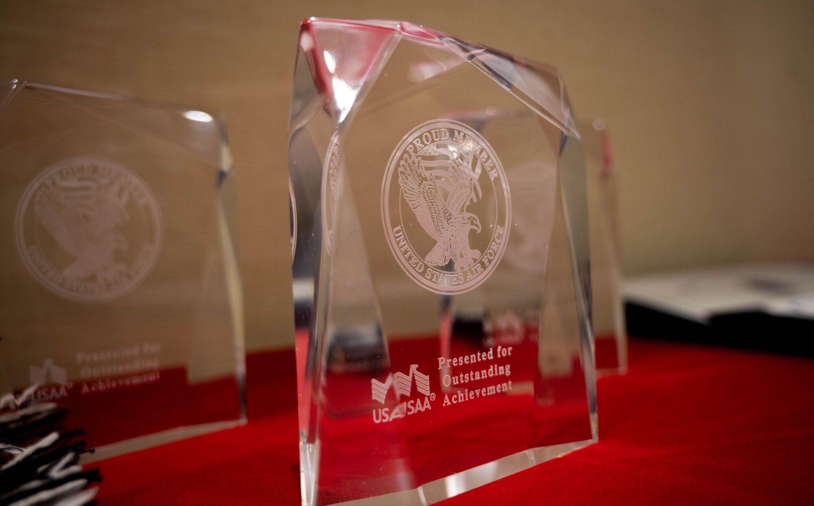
How far back from the lens is the glass trophy at pixel (605, 249)? Roughly is fine.

418 mm

Report the depth value at the spot at (102, 358). Roughly is fine.

307 mm

Which is further off, the spot at (131, 257) or the spot at (272, 75)?

the spot at (272, 75)

Check: the spot at (550, 130) nearer than 100 mm to camera? Answer yes or no.

no

